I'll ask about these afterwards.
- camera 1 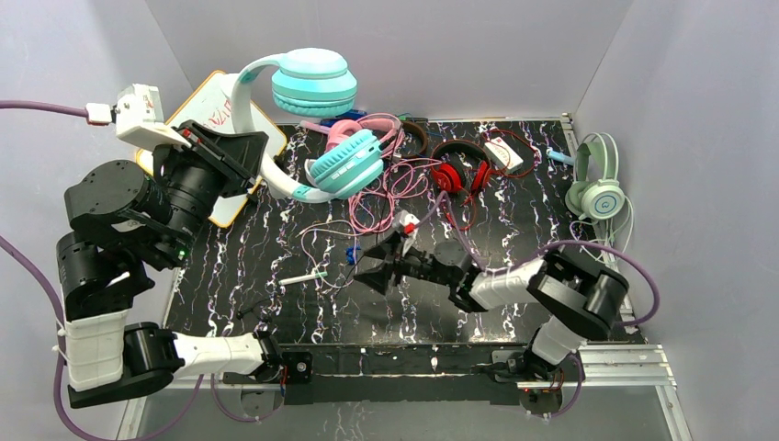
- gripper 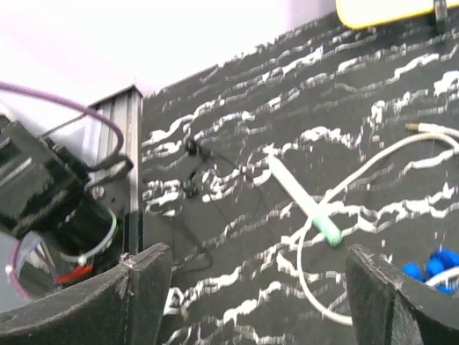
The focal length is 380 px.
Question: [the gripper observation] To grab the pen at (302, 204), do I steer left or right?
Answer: right

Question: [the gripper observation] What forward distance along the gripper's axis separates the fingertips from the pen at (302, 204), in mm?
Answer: ~140mm

